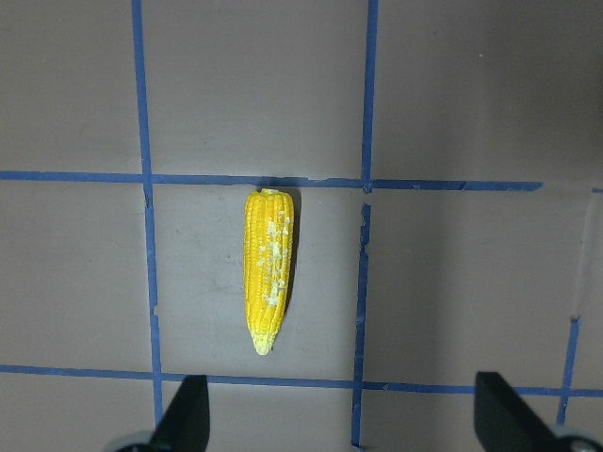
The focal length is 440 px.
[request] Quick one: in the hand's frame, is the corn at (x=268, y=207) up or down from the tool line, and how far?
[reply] 4.6 cm up
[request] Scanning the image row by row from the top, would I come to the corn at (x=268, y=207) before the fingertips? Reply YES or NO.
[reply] YES
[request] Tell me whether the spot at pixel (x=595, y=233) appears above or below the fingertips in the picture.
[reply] above
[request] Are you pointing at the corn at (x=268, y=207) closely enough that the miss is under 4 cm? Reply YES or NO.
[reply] NO
